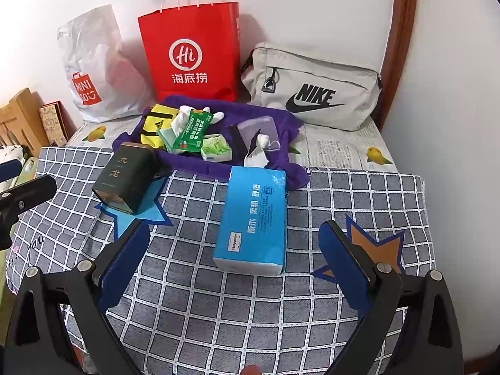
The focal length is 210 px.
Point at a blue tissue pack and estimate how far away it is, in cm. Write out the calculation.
Pixel: (252, 220)
Edge pixels: (221, 216), (286, 225)
Apparent size = sqrt((286 - 221)^2 + (225 - 216)^2) = 66 px
Actual size: about 8.8 cm
Depth = focal length * actual size / apparent size = 210 * 8.8 / 66 = 28.0 cm
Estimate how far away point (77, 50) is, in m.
0.36
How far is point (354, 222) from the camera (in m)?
0.32
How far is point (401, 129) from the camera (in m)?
0.53
